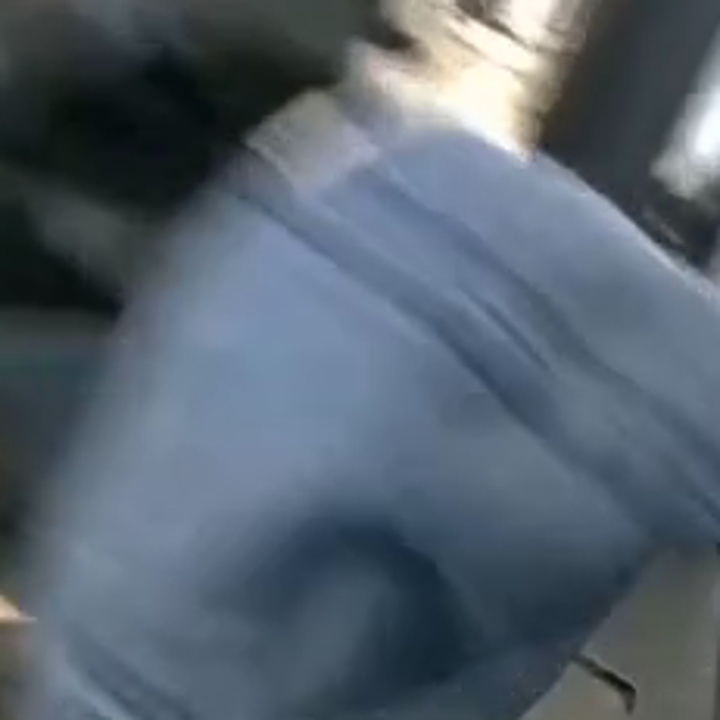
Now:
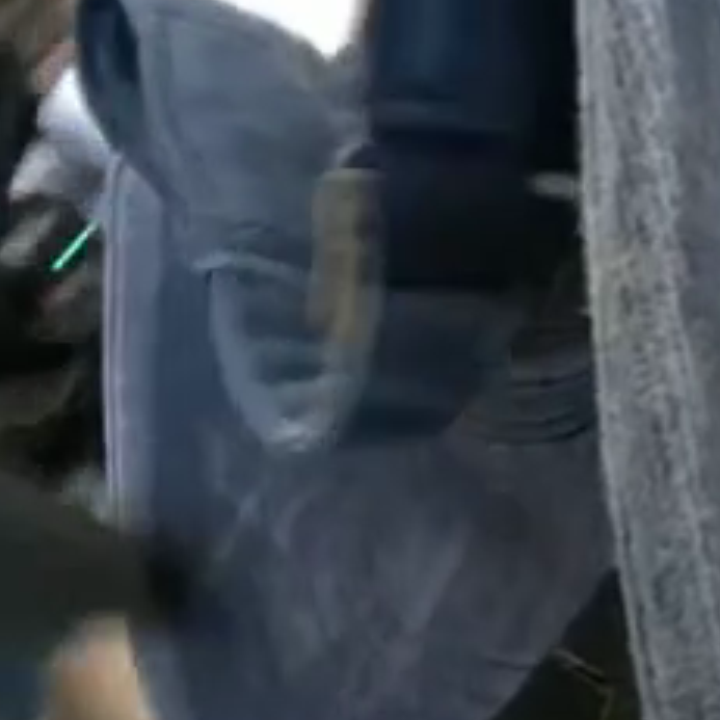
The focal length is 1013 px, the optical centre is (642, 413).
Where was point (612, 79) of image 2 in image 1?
moved
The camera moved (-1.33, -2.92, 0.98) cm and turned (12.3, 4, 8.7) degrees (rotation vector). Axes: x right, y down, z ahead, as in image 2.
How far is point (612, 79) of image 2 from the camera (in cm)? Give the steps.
In image 1: it moved, so can't triangulate
Depth ≈ 6.9 cm
